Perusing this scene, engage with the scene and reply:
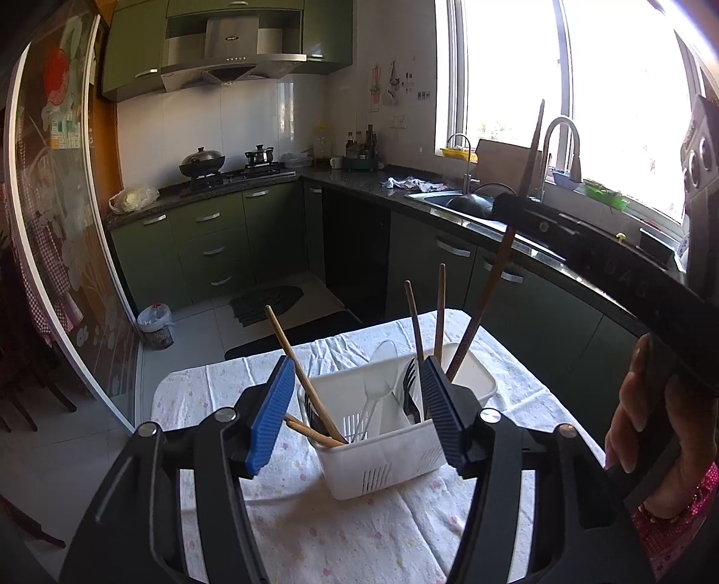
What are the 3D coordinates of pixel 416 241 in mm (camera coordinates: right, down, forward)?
(206, -186, 940)

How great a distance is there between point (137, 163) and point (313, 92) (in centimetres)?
150.1

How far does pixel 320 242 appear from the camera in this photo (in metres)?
1.67

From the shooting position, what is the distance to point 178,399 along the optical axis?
33.4 centimetres

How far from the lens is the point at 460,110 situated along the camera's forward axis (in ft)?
4.04

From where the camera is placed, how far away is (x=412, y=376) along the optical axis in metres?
0.20

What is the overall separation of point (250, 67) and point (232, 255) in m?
1.28

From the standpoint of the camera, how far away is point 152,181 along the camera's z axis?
1.49 meters

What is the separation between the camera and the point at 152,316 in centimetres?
135.0

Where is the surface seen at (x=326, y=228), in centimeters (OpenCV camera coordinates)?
(-17.5, -37.1, 153.7)

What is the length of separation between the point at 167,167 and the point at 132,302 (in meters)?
0.99

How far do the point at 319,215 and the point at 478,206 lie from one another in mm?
945

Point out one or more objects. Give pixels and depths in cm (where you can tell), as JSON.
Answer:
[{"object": "glass sliding door", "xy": [59, 234]}, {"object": "small bin", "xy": [155, 326], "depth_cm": 129.2}, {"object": "clear plastic spoon", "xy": [375, 391]}, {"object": "sink", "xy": [445, 197], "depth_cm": 106.8}, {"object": "white utensil basket", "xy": [382, 467], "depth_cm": 19.4}, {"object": "white flowered cloth", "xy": [342, 539]}]

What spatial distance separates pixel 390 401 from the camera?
0.21 meters

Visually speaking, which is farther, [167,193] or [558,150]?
[167,193]

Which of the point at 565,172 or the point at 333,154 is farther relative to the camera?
the point at 333,154

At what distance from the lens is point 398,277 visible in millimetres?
1100

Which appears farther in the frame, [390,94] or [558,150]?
[390,94]
